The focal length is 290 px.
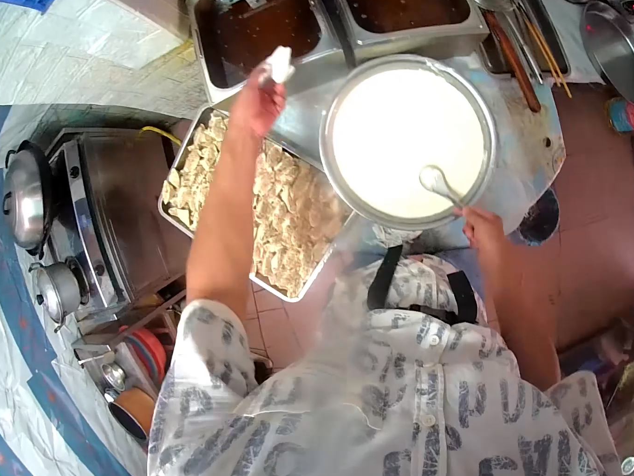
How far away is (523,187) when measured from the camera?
1.882ft

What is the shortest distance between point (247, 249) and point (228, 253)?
33mm

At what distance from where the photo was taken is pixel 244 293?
376 mm

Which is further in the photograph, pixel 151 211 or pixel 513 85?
pixel 151 211

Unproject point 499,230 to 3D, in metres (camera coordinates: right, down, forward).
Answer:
(0.308, -0.016, 0.413)

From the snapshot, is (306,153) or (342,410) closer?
(342,410)

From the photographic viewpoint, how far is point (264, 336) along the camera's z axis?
1.702 m

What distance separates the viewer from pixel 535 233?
97.9 cm

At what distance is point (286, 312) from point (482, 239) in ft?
4.449

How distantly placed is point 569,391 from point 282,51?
26.04 inches

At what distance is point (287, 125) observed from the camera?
0.658 meters

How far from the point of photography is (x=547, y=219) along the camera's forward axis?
3.346ft

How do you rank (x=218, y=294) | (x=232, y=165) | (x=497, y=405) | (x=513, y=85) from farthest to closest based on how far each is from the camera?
(x=513, y=85)
(x=232, y=165)
(x=218, y=294)
(x=497, y=405)

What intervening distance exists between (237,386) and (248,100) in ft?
1.264

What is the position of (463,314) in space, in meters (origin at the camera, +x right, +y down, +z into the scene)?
(0.197, 0.102, 0.340)

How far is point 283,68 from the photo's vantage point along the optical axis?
0.409m

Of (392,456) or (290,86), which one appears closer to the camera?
(392,456)

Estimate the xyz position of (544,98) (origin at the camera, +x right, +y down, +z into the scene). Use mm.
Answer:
(588, -385, 504)

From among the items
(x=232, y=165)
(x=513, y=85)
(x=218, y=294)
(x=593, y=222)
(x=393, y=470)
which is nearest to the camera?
(x=393, y=470)

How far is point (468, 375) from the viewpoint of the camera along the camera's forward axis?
0.788ft

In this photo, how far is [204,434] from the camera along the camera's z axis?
6.91 inches

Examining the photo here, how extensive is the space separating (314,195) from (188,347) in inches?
18.68

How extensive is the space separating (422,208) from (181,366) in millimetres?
928
